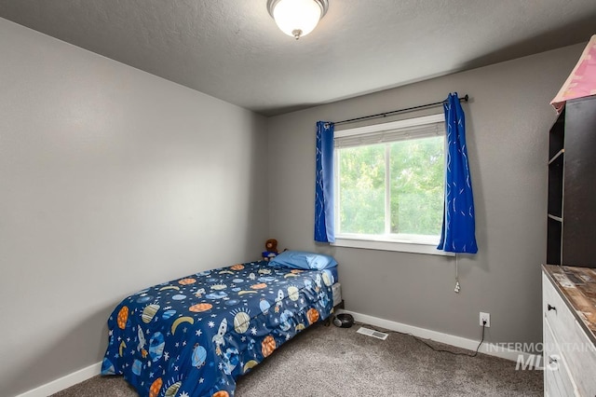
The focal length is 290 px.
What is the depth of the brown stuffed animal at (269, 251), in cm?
368.4
